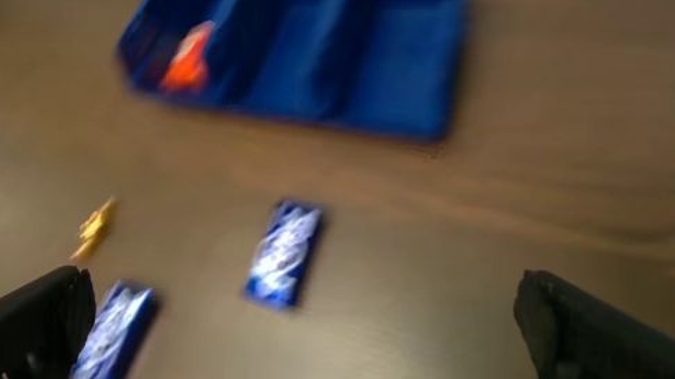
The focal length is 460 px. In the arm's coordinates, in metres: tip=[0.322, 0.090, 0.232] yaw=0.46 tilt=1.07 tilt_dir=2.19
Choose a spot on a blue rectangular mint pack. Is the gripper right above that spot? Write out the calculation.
Blue rectangular mint pack: at (285, 248)
Going straight down, the gripper lands at: (409, 367)
Error right in the picture ≈ -0.081 m
Error up in the picture ≈ 0.077 m
Picture right, in the arm's axes = (cos(yaw), sin(yaw)) = (cos(0.46), sin(0.46)) = (0.896, 0.444)
Picture up, in the arm's axes = (-sin(yaw), cos(yaw)) = (-0.444, 0.896)
Move = error right · picture right + error up · picture up = -0.081 · (0.896, 0.444) + 0.077 · (-0.444, 0.896) = (-0.107, 0.033) m
Goal = tip + move = (0.322, 0.090) + (-0.107, 0.033) = (0.215, 0.123) m
Length of the move = √((-0.107)² + 0.033²) = 0.112 m
Lined up (within 0.02 m)? 0.112 ≥ 0.02, so no
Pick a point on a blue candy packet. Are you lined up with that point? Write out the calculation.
Blue candy packet: at (126, 313)
Going straight down, the gripper lands at: (409, 367)
Error right in the picture ≈ -0.207 m
Error up in the picture ≈ 0.033 m
Picture right, in the arm's axes = (cos(yaw), sin(yaw)) = (cos(0.46), sin(0.46)) = (0.896, 0.444)
Picture up, in the arm's axes = (-sin(yaw), cos(yaw)) = (-0.444, 0.896)
Move = error right · picture right + error up · picture up = -0.207 · (0.896, 0.444) + 0.033 · (-0.444, 0.896) = (-0.200, -0.062) m
Goal = tip + move = (0.322, 0.090) + (-0.200, -0.062) = (0.122, 0.028) m
Length of the move = √((-0.200)² + (-0.062)²) = 0.209 m
Lined up (within 0.02 m)? 0.209 ≥ 0.02, so no
